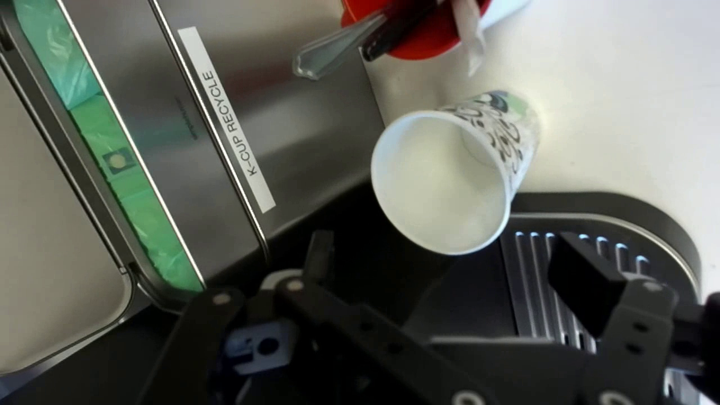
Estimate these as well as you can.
The spot at [360, 153] and the spot at [611, 75]: which of them is farther from the lens? Return JSON.
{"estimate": "spot at [360, 153]"}
How far away does the spot at [428, 325] sit from the point where this was shot? Report lengths in millimeters. Return JSON.
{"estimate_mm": 237}
How far away from the viewer does the spot at [226, 69] sit? Report lengths in millimeters. Return JSON.
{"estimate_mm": 257}
Please tell me the depth of the spot at [654, 142] as seen from the camera. Report lengths in millimeters. Return JSON.
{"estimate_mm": 264}
What is the distance between the camera and the spot at [448, 316]? Report lengths in millimeters. Return JSON.
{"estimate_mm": 255}
